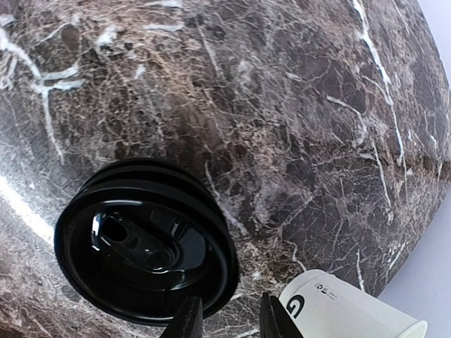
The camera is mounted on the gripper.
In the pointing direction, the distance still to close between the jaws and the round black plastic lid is 3.0 centimeters.
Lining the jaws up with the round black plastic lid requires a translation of 4.3 centimeters to the left and 0.7 centimeters up.
